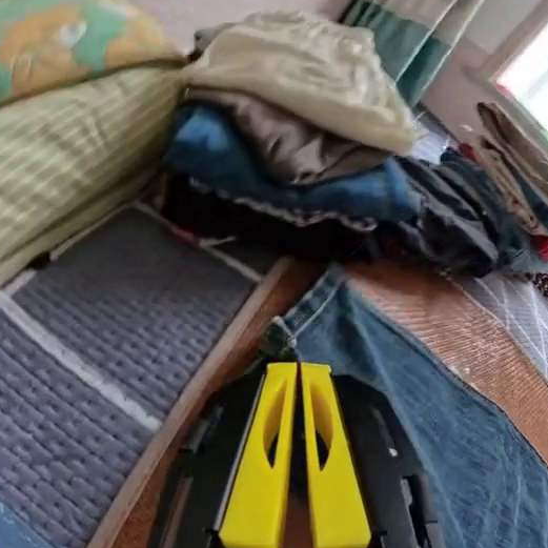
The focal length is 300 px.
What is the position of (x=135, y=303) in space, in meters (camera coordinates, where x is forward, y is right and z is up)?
(0.324, -0.160, -0.026)

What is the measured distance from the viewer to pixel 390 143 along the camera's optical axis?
385 millimetres

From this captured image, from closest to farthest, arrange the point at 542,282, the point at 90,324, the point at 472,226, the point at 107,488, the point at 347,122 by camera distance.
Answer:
the point at 107,488, the point at 90,324, the point at 347,122, the point at 472,226, the point at 542,282

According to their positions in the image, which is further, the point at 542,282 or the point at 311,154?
the point at 542,282

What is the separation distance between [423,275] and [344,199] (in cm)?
31.9

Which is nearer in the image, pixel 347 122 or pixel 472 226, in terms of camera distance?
pixel 347 122

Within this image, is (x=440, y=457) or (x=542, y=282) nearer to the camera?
(x=440, y=457)

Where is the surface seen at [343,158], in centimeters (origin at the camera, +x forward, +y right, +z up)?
(36.9, 8.4, 15.1)

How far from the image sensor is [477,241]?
1.766 feet

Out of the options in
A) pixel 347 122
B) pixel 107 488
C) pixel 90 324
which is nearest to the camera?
pixel 107 488

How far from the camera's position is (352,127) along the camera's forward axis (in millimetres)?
370

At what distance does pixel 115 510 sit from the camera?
18.1 centimetres

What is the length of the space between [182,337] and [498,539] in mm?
572

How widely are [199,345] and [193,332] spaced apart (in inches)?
0.68

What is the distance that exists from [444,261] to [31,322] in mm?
657

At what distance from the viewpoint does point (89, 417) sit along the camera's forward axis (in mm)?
230

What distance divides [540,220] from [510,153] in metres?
0.252

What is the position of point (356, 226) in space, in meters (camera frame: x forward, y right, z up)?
(0.411, 0.112, 0.069)

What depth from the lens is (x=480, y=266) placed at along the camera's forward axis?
1.889 ft

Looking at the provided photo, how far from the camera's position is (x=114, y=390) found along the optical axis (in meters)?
0.255

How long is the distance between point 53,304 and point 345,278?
15.64 inches

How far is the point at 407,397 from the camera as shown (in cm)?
35.8

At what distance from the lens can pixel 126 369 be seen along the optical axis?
27.3 cm
